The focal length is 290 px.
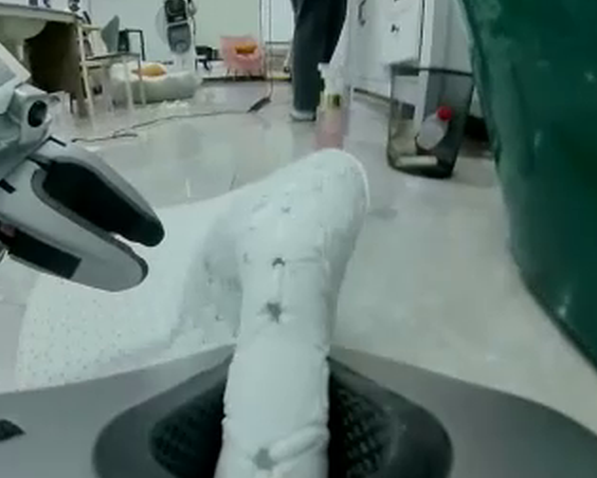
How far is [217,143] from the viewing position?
95.9 centimetres

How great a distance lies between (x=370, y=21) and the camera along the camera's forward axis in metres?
1.07

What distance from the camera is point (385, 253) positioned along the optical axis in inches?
17.18

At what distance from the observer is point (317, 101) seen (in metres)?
1.28

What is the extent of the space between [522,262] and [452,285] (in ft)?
0.36

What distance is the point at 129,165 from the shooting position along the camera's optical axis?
29.99 inches

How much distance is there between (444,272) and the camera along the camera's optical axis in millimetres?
397

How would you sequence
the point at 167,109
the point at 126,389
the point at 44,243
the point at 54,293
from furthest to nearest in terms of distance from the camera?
the point at 167,109 > the point at 54,293 > the point at 126,389 > the point at 44,243

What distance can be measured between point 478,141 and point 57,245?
143.4 cm

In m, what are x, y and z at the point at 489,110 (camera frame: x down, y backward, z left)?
(-0.172, -0.335, -0.271)

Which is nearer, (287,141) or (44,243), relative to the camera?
(44,243)

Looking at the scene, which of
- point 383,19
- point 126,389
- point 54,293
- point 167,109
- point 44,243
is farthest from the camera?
point 167,109

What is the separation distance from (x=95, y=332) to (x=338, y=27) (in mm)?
1378

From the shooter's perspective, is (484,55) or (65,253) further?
(484,55)

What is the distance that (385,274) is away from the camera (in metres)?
0.40

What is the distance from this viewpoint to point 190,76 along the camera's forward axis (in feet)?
7.75

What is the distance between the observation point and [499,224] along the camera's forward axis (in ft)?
1.66

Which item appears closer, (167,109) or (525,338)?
(525,338)

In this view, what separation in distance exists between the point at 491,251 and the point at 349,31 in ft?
4.75

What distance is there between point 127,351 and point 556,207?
0.49 m

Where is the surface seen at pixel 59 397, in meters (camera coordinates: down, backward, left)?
(0.162, -0.214, 0.228)

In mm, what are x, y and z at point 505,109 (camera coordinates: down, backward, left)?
(-155, -293, -262)

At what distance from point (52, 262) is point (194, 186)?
21.06 inches
